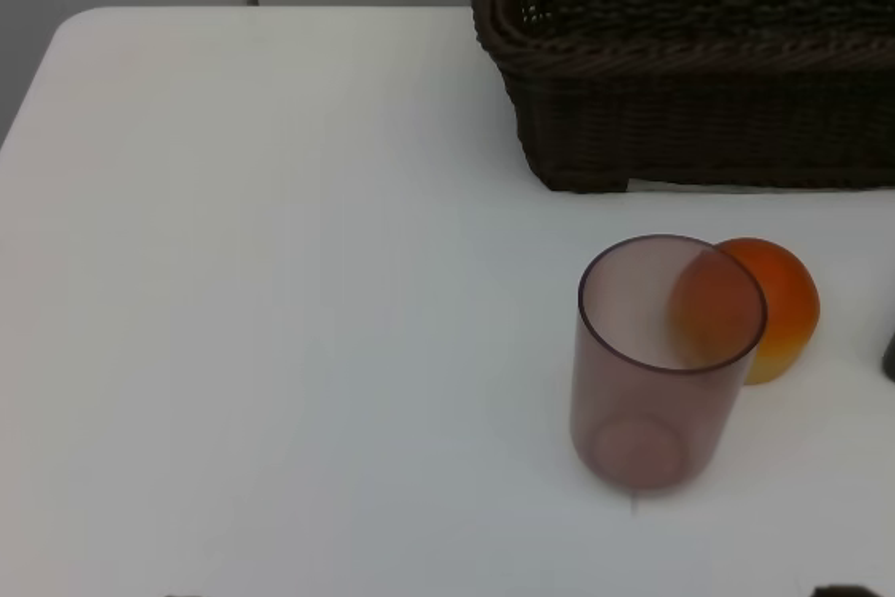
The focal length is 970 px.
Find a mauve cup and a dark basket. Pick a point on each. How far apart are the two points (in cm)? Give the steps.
Mauve cup: at (672, 314), depth ~ 40.7 cm
Dark basket: at (803, 94), depth ~ 46.1 cm
Difference in the image plane ~ 12.9 cm
Depth difference = 46.1 - 40.7 = 5.4 cm
Straight-line distance = sqrt(difference in the image plane**2 + depth difference**2) = sqrt(12.9**2 + 5.4**2) = 14.0 cm
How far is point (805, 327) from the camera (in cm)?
44.2
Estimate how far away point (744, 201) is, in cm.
53.1
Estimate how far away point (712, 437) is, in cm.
39.3
